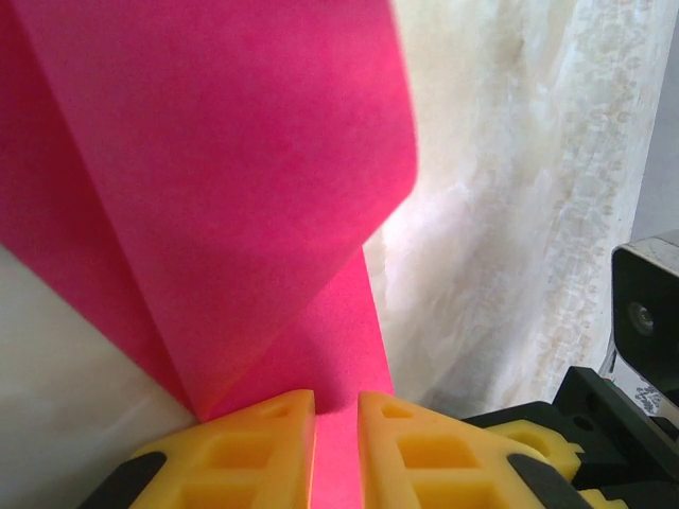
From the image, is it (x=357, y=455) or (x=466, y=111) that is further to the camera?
(x=466, y=111)

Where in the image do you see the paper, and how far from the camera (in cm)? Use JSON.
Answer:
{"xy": [244, 191], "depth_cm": 6.8}

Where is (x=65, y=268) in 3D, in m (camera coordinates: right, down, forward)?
(-0.035, 0.001, 0.054)

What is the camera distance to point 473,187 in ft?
0.460

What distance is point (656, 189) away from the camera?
48.5cm

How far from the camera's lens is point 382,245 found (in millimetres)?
108

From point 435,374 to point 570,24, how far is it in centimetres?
16.0

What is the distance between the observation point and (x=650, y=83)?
35.9cm

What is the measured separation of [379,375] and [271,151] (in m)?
0.064

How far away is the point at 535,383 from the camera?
271 millimetres

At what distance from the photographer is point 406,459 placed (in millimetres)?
72

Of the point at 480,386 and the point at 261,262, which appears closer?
the point at 261,262

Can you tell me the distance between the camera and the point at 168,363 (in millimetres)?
67

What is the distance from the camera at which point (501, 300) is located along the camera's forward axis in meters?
0.186

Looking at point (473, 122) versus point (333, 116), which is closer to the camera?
point (333, 116)

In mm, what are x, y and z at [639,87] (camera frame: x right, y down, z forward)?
(239, -133, 321)

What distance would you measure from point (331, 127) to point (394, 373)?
80mm

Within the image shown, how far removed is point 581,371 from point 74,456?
146mm
